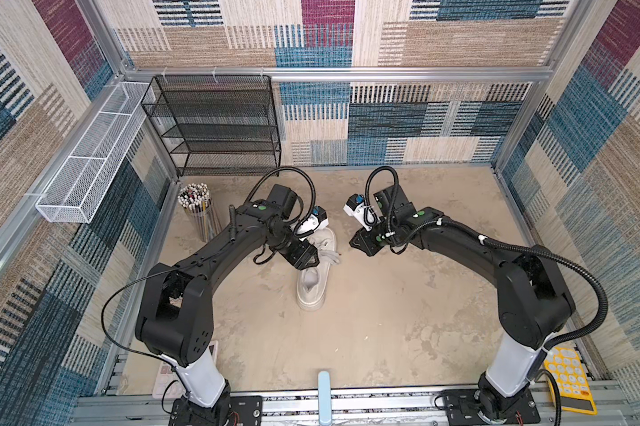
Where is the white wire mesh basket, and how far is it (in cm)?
(80, 185), 72.9 cm
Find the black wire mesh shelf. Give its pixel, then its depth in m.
(206, 122), 1.105 m
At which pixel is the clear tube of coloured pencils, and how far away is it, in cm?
(195, 199), 90.5 cm
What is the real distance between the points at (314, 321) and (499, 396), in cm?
43.7
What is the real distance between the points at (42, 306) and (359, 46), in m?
0.95
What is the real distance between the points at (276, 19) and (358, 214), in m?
0.53
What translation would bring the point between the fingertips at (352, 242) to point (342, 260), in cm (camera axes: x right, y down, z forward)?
-2.2, 6.1, 7.7
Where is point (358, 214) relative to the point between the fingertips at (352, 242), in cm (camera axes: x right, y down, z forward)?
0.9, -7.8, -7.4
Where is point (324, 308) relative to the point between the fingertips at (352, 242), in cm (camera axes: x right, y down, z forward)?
-7.5, 17.6, -0.4
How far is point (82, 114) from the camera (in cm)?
80.8
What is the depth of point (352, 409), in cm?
77.0
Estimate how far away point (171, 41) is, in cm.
89.2
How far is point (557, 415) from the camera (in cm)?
72.0
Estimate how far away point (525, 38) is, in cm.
90.7
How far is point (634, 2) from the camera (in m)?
0.71
